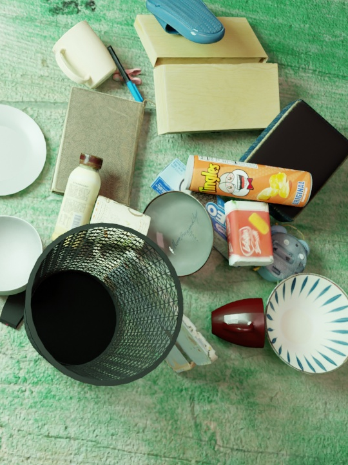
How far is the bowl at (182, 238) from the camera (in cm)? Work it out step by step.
Edges: (156, 196), (206, 261)
Real size parallel to the image plane ≈ 14.6 cm
Apparent size = √((206 − 156)² + (261 − 196)²) = 82 px
Focal length ≈ 590 px
Depth = focal length × real size / apparent size = 590 × 14.6 / 82 = 105.0 cm
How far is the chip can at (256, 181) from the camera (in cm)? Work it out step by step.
Edges: (185, 172), (310, 190)
Real size parallel to the image plane ≈ 22.1 cm
Apparent size = √((310 − 185)² + (190 − 172)²) = 126 px
Depth = focal length × real size / apparent size = 590 × 22.1 / 126 = 103.5 cm
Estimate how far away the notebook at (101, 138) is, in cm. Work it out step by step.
Edges: (78, 87), (61, 193)
Real size parallel to the image plane ≈ 19.9 cm
Apparent size = √((78 − 61)² + (193 − 87)²) = 107 px
Depth = focal length × real size / apparent size = 590 × 19.9 / 107 = 109.7 cm
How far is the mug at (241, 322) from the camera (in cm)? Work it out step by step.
Edges: (211, 322), (265, 322)
Real size parallel to the image plane ≈ 9.3 cm
Apparent size = 265 − 211 = 54 px
Depth = focal length × real size / apparent size = 590 × 9.3 / 54 = 101.6 cm
